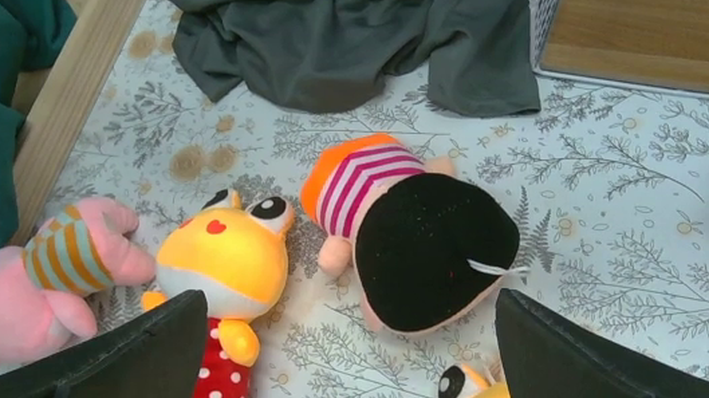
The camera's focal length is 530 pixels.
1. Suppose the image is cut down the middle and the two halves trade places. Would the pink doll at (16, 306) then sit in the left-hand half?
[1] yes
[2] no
2
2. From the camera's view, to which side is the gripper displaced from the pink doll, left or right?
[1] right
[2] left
1
